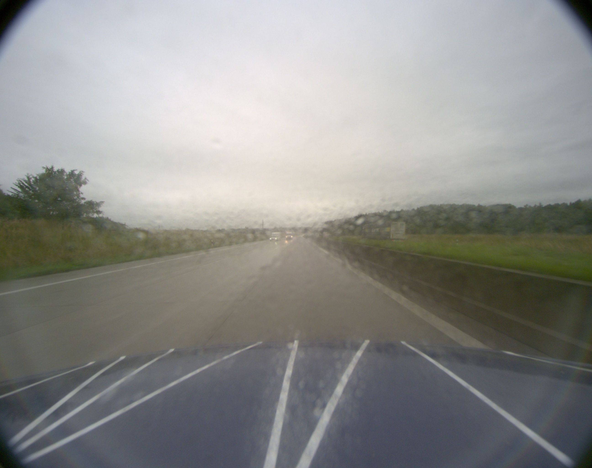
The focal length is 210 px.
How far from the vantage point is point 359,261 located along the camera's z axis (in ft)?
33.1

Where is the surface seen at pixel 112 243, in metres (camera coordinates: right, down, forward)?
(-16.74, 0.68, 18.89)

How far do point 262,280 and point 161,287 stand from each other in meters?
3.33

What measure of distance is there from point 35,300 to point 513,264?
12601 millimetres

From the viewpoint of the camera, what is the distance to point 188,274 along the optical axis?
933 cm

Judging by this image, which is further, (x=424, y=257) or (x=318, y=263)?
(x=318, y=263)

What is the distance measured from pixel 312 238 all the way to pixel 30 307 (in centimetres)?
4317

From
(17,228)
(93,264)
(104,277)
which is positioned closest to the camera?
(104,277)

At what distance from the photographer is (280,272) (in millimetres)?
8965

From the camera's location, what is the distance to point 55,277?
9.49 m

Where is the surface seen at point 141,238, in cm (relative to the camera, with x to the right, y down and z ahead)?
(-1733, 28, 2316)

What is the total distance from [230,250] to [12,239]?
14808mm

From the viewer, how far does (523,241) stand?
2568 centimetres

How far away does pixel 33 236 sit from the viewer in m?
13.7

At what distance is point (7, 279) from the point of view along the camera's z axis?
864 cm

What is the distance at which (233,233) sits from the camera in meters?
57.2

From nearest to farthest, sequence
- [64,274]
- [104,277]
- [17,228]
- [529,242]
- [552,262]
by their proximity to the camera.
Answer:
1. [552,262]
2. [104,277]
3. [64,274]
4. [17,228]
5. [529,242]

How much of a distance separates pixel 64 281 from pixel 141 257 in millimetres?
8573

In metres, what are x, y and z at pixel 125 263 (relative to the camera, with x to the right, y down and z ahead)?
(-11.43, 1.80, 13.82)

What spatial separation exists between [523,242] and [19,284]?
42.6m

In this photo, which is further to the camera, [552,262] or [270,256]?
[270,256]

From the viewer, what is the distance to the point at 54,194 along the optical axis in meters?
30.8
